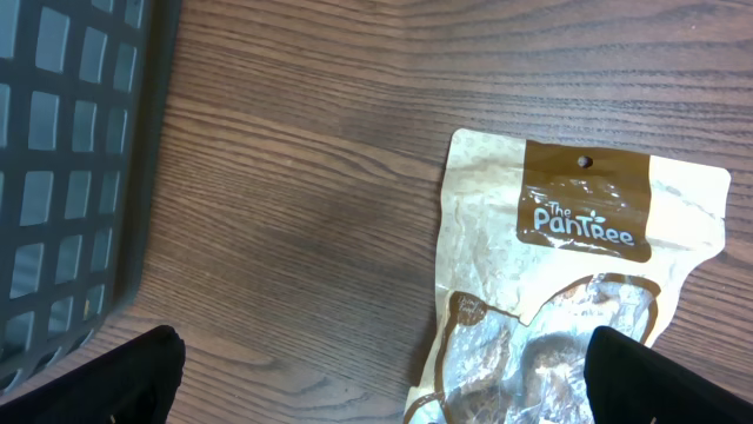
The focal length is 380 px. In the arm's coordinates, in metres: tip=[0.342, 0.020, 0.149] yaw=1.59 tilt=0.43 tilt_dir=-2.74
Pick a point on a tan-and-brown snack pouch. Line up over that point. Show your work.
Tan-and-brown snack pouch: pixel (581, 230)
Where the gripper would land: (416, 251)
Gap right in the image: about 0.091 m
Gap up in the image: about 0.018 m
Image right, in the arm's axes = (cos(yaw), sin(yaw)) = (cos(1.59), sin(1.59)) = (-0.019, 1.000)
Image up, in the arm's axes = (-sin(yaw), cos(yaw)) = (-1.000, -0.019)
Move = gap right * image right + gap up * image up = 0.091 * (-0.019, 1.000) + 0.018 * (-1.000, -0.019) = (-0.020, 0.091) m
New position = tip + move = (0.342, 0.020) + (-0.020, 0.091) = (0.322, 0.111) m
Distance to move = sqrt((-0.020)^2 + 0.091^2) = 0.093 m
Lined up before moving (within 0.02 m)? 0.093 >= 0.02, so no
